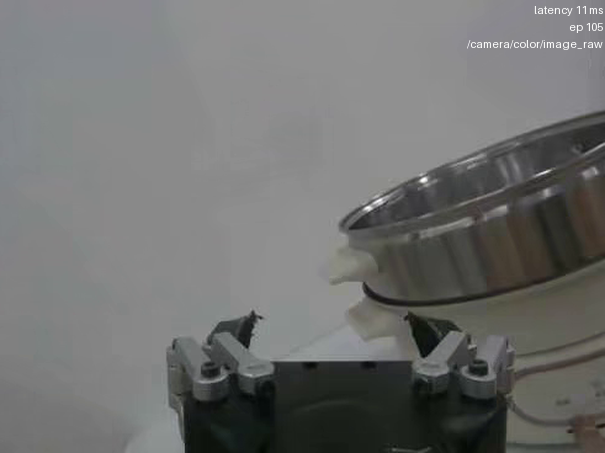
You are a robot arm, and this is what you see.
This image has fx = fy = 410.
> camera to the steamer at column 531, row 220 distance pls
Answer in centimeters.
roughly 28 centimeters
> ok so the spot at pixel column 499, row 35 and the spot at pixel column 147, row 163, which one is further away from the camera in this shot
the spot at pixel column 499, row 35
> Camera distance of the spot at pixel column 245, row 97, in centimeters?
roughly 68 centimeters
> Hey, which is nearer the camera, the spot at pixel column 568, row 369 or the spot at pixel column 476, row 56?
the spot at pixel column 568, row 369
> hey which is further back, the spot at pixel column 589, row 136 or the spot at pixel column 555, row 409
the spot at pixel column 589, row 136
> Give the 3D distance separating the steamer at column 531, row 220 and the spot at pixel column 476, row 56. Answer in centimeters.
roughly 63 centimeters
